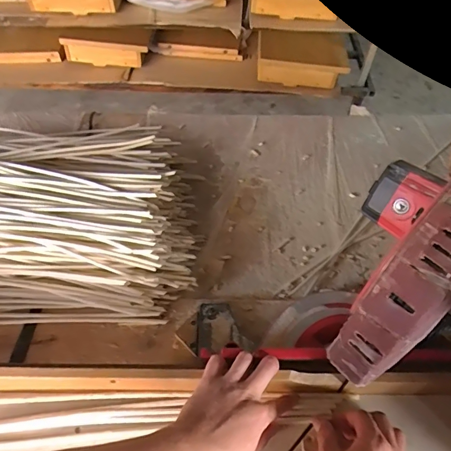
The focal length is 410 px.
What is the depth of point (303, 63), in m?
1.734
